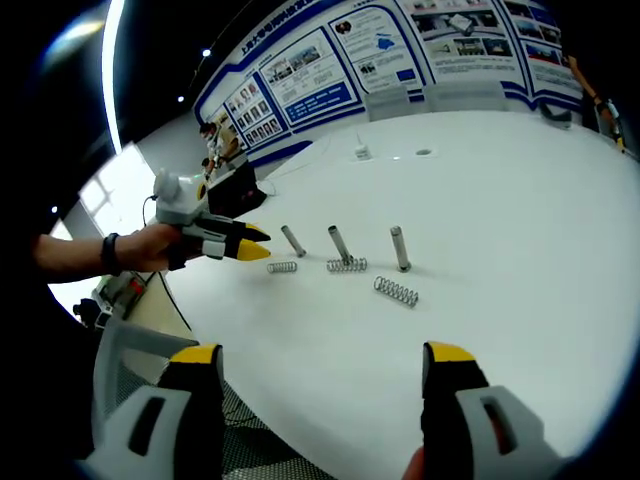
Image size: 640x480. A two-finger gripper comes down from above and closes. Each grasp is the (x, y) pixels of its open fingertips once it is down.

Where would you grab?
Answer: [[328, 249], [354, 241]]

